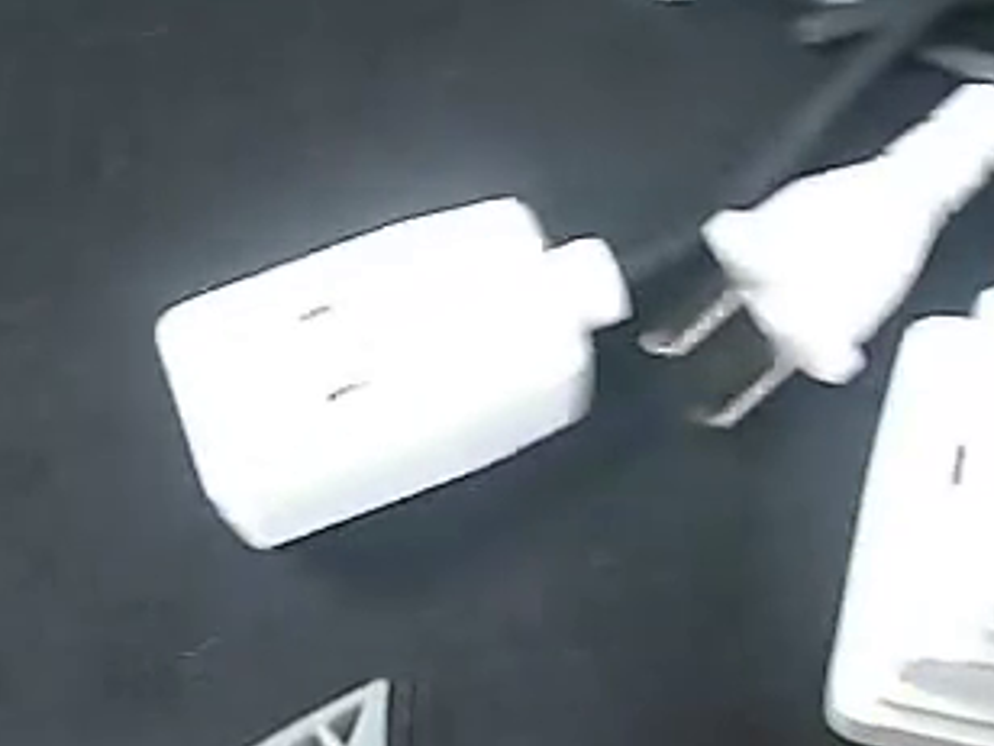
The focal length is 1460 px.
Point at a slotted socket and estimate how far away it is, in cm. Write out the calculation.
Position in the image: (392, 363)
Edge pixels: (184, 441), (623, 278)
Size in pixels = √((623 − 184)² + (441 − 278)²) = 468 px
True size ≈ 5.7 cm
Depth = focal length × true size / size in pixels = 1460 × 5.7 / 468 = 17.8 cm
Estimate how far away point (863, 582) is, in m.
0.166
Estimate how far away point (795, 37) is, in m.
0.192
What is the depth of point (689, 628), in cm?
17.6
